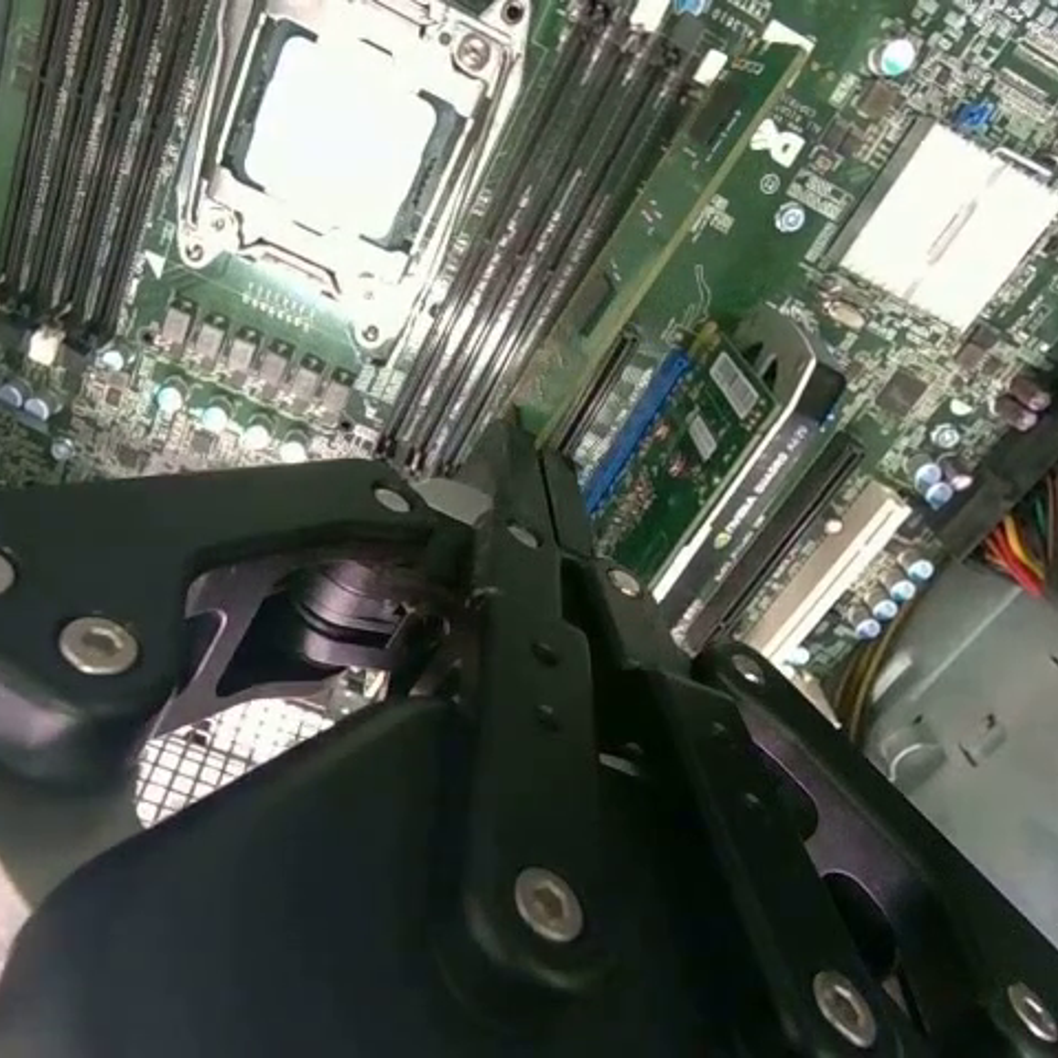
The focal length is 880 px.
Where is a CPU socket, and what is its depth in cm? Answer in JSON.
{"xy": [366, 109], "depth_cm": 22.8}
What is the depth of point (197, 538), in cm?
9.1
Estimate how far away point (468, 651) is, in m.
0.098
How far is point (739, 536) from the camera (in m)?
0.217
